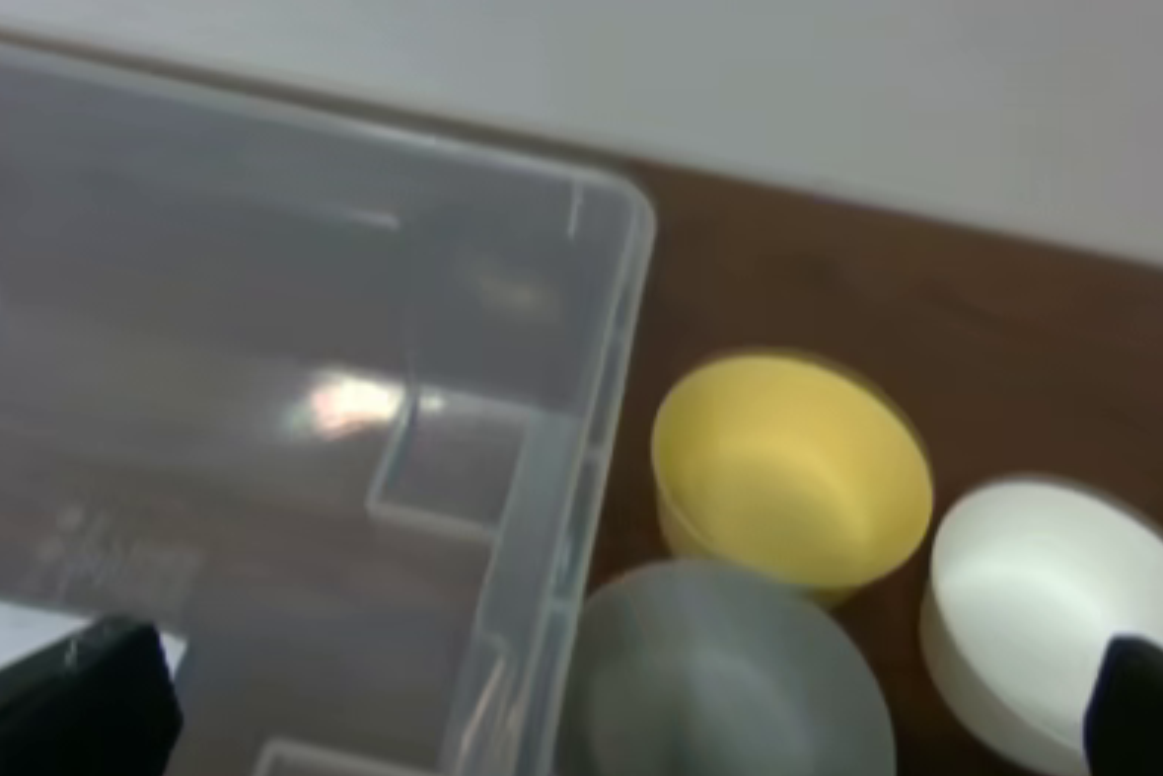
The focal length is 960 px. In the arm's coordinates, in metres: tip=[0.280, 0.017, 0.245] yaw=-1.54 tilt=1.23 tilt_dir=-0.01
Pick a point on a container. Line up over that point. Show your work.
Container: pixel (155, 348)
Going straight down, the gripper lands: below the image
Gap right in the image ≈ -0.187 m
Gap up in the image ≈ 0.268 m
Image right, in the arm's axes = (cos(yaw), sin(yaw)) = (cos(-1.54), sin(-1.54)) = (0.031, -1.000)
Image up, in the arm's axes = (-sin(yaw), cos(yaw)) = (1.000, 0.031)
Move = gap right · image right + gap up · image up = -0.187 · (0.031, -1.000) + 0.268 · (1.000, 0.031) = (0.262, 0.195) m
New position = tip + move = (0.280, 0.017) + (0.262, 0.195) = (0.542, 0.212) m
Distance to move = √(0.262² + 0.195²) = 0.327 m
Lined up before moving (within 0.02 m)? 0.327 ≥ 0.02, so no
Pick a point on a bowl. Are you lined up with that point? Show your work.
Bowl: pixel (1060, 576)
Going straight down, the gripper lands: below the image
Gap right in the image ≈ 0.221 m
Gap up in the image ≈ 0.190 m
Image right, in the arm's axes = (cos(yaw), sin(yaw)) = (cos(-1.54), sin(-1.54)) = (0.031, -1.000)
Image up, in the arm's axes = (-sin(yaw), cos(yaw)) = (1.000, 0.031)
Move = gap right · image right + gap up · image up = 0.221 · (0.031, -1.000) + 0.190 · (1.000, 0.031) = (0.197, -0.215) m
New position = tip + move = (0.280, 0.017) + (0.197, -0.215) = (0.477, -0.198) m
Distance to move = √(0.197² + (-0.215)²) = 0.292 m
Lined up (within 0.02 m)? 0.292 ≥ 0.02, so no
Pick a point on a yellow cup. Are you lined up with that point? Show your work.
Yellow cup: pixel (785, 445)
Going straight down, the gripper lands: below the image
Gap right in the image ≈ 0.105 m
Gap up in the image ≈ 0.251 m
Image right, in the arm's axes = (cos(yaw), sin(yaw)) = (cos(-1.54), sin(-1.54)) = (0.031, -1.000)
Image up, in the arm's axes = (-sin(yaw), cos(yaw)) = (1.000, 0.031)
Move = gap right · image right + gap up · image up = 0.105 · (0.031, -1.000) + 0.251 · (1.000, 0.031) = (0.254, -0.097) m
New position = tip + move = (0.280, 0.017) + (0.254, -0.097) = (0.534, -0.080) m
Distance to move = √(0.254² + (-0.097)²) = 0.272 m
Lined up (within 0.02 m)? 0.272 ≥ 0.02, so no
